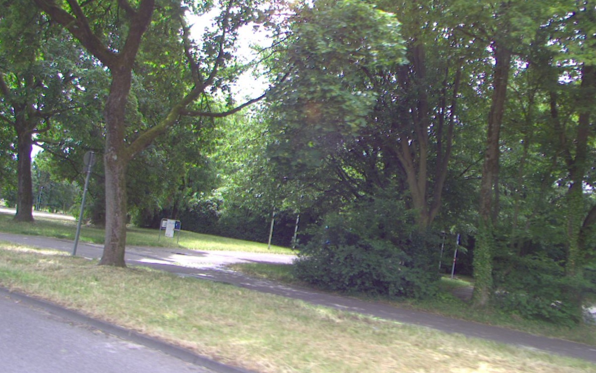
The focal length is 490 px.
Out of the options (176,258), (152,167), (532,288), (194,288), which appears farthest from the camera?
(152,167)

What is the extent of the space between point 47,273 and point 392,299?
29.1 feet

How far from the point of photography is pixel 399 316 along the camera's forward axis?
1123cm

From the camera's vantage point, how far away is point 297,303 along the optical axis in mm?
9817

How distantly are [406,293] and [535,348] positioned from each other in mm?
5250

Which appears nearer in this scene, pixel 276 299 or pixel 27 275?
pixel 27 275

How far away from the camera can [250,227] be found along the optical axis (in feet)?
168

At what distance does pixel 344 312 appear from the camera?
32.1 feet

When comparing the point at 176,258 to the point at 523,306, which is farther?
the point at 176,258

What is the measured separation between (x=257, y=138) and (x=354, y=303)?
9176 mm

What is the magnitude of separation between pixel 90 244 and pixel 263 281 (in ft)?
27.1

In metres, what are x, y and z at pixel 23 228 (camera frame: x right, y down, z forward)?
(-11.89, 1.77, 21.26)

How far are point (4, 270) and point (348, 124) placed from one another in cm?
679

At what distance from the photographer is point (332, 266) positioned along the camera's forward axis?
46.8 ft

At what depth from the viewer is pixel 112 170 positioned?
10.8 m

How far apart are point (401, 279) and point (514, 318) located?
10.2 ft

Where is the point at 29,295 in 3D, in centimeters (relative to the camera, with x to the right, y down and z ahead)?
(-413, 161, 743)

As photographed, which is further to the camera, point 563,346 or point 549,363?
point 563,346

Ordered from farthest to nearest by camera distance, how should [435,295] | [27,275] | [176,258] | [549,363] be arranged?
1. [176,258]
2. [435,295]
3. [27,275]
4. [549,363]

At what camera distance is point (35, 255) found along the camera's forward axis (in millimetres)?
11896

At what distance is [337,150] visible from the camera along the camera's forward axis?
56.7 ft

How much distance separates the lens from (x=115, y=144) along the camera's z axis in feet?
35.8

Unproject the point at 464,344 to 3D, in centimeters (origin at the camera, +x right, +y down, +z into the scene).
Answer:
(281, 255, 801)
